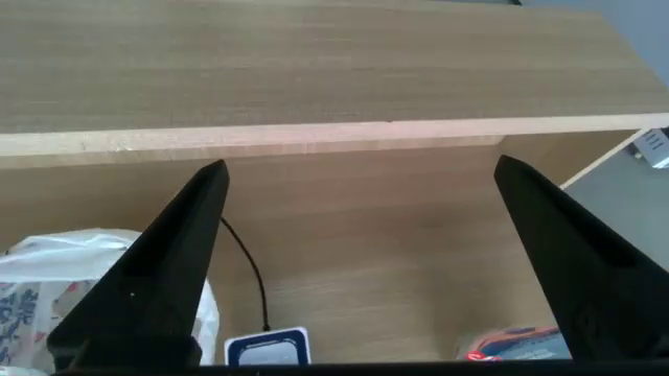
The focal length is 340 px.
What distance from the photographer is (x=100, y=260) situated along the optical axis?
37.6 centimetres

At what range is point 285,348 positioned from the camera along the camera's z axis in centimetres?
39.6

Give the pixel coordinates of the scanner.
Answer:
[268, 350]
